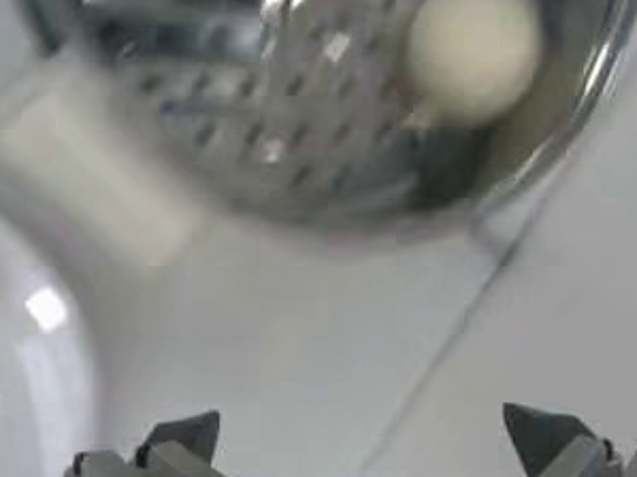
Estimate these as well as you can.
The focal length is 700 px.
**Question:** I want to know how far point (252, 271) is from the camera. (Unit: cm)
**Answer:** 51.7 cm.

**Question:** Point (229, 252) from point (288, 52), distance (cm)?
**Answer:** 19.3 cm.

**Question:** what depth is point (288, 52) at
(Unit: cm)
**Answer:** 35.0 cm.

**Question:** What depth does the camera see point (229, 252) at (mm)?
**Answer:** 506 mm.

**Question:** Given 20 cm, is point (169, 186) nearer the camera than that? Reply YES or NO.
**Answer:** NO.

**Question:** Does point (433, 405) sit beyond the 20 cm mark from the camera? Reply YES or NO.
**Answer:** YES.

